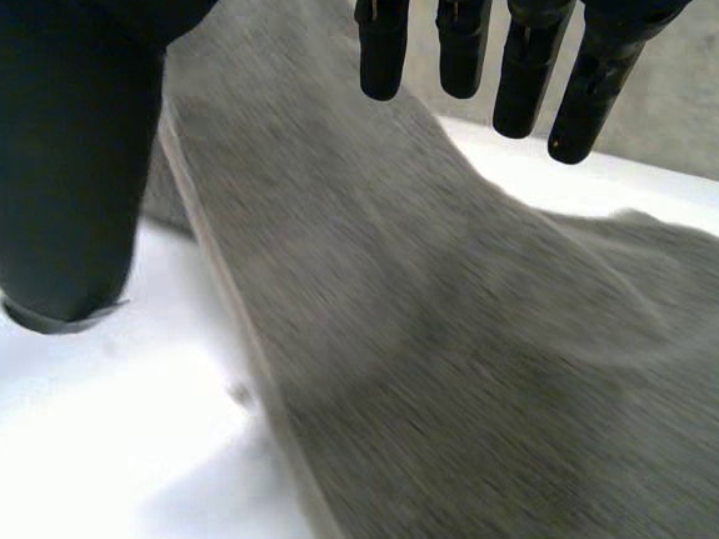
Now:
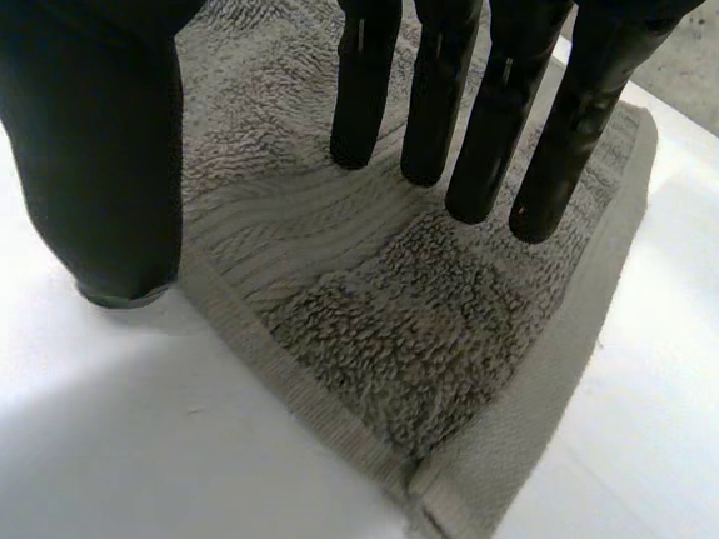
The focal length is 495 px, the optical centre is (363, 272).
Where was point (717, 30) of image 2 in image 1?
out of view
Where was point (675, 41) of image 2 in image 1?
out of view
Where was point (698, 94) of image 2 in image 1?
out of view
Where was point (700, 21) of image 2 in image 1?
out of view
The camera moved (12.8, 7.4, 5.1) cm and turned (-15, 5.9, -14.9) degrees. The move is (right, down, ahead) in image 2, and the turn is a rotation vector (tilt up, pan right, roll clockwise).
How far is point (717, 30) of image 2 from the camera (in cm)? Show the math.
In image 1: out of view, so can't triangulate
Depth ≈ 49.5 cm
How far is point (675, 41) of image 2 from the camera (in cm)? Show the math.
In image 1: out of view, so can't triangulate
Depth ≈ 51.9 cm
